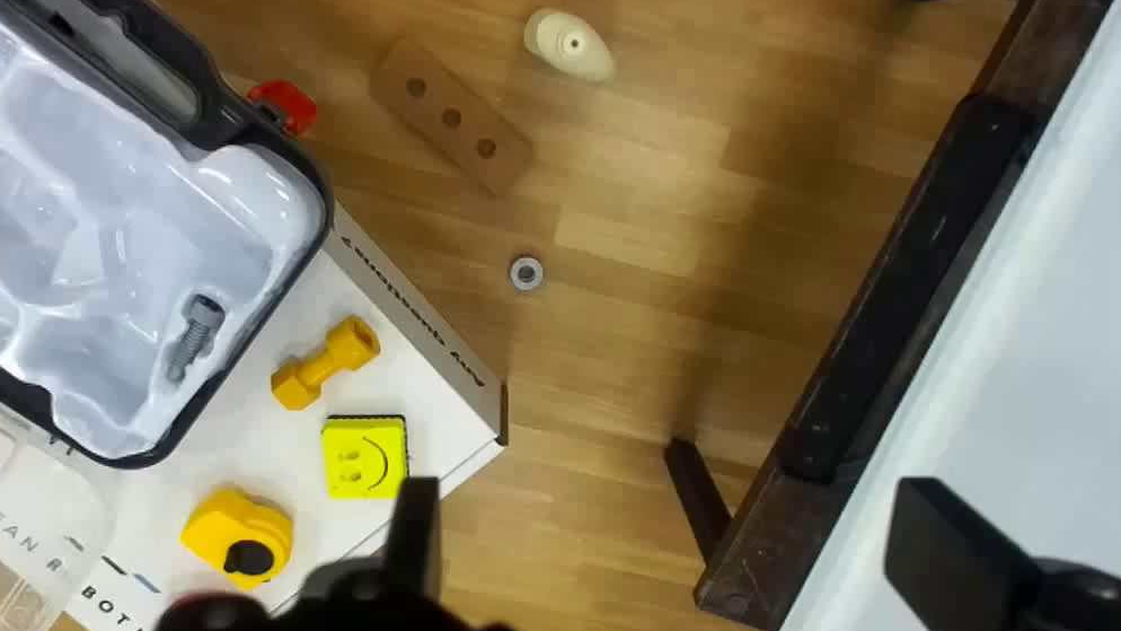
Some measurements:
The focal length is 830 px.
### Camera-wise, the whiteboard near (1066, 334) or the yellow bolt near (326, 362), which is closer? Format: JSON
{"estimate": "whiteboard"}

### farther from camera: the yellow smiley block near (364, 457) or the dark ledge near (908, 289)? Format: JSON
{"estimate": "yellow smiley block"}

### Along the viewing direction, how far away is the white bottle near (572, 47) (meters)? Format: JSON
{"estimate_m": 0.473}

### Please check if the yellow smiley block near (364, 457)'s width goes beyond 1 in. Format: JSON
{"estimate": true}

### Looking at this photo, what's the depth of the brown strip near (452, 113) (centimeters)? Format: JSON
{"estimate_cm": 56.7}

